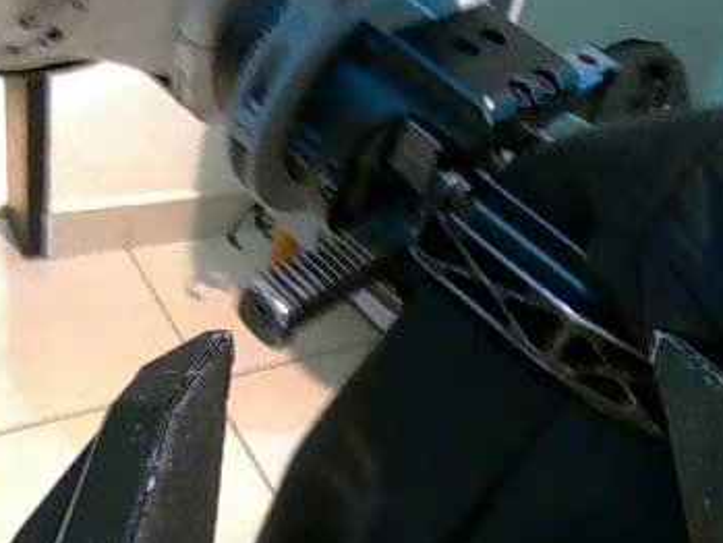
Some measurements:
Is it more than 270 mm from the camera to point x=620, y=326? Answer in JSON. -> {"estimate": false}
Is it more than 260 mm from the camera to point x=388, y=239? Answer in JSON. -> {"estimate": false}
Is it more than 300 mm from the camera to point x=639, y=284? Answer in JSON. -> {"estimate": false}
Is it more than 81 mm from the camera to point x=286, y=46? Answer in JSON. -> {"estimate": true}
